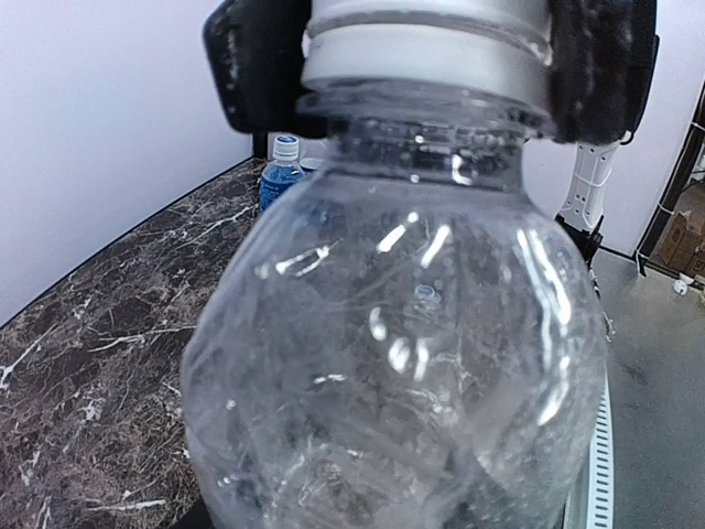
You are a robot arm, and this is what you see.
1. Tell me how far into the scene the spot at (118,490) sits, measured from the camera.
0.279 meters
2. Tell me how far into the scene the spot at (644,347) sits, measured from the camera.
0.495 meters
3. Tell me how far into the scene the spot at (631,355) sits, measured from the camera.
0.480 meters
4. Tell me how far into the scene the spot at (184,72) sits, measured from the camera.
0.642 meters
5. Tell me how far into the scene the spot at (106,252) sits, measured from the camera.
0.565 meters
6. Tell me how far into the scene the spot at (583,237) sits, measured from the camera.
0.509 meters
